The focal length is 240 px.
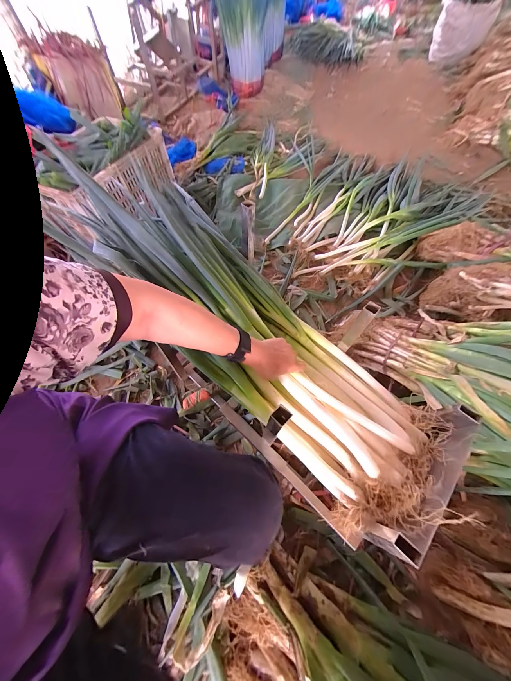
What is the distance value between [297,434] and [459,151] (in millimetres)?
2070

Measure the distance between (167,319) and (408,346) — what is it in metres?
0.72

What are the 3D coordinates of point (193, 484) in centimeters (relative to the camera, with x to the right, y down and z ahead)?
(-7.8, 18.2, 30.0)

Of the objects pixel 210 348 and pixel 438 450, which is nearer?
pixel 210 348

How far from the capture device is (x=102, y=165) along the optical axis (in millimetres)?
916

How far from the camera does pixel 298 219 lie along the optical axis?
120.1cm

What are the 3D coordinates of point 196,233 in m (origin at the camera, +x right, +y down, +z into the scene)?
(-0.150, -0.270, 0.599)

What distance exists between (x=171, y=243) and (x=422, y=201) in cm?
122.7

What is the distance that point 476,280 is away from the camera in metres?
0.81

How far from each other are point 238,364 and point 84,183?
0.52 metres

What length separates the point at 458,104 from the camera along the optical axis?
5.382 feet

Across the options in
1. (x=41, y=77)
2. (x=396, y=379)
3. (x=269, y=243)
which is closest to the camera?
(x=396, y=379)

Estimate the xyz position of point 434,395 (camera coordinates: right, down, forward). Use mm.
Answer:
(482, 147, 640)

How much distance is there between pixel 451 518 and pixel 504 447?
25.7cm

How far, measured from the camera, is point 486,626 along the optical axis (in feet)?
1.41

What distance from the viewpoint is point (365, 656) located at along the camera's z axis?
412 millimetres

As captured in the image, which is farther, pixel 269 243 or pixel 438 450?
pixel 269 243

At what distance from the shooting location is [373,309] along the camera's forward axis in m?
0.46

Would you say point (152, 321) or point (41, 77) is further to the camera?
point (41, 77)

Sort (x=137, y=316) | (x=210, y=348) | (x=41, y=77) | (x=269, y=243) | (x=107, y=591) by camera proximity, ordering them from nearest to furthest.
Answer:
(x=137, y=316) → (x=210, y=348) → (x=107, y=591) → (x=269, y=243) → (x=41, y=77)

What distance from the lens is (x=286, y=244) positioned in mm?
1117

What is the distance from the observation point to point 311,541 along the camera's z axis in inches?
23.87

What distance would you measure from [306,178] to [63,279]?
144.3 centimetres
